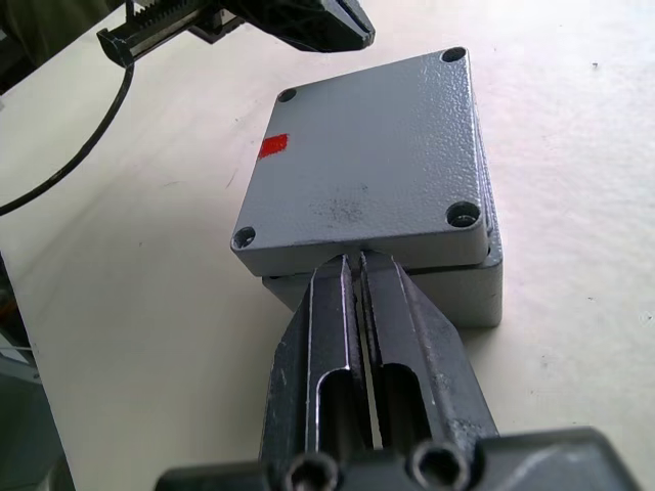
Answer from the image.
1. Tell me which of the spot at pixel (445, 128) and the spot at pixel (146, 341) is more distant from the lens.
spot at pixel (146, 341)
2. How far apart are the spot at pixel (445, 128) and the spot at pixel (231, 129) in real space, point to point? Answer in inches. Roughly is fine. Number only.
8
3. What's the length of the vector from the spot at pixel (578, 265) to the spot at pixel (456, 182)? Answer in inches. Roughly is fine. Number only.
3
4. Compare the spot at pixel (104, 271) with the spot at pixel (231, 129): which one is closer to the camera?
spot at pixel (104, 271)
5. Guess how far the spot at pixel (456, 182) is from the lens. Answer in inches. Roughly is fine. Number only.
4
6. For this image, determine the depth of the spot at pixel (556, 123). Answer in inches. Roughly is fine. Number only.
7
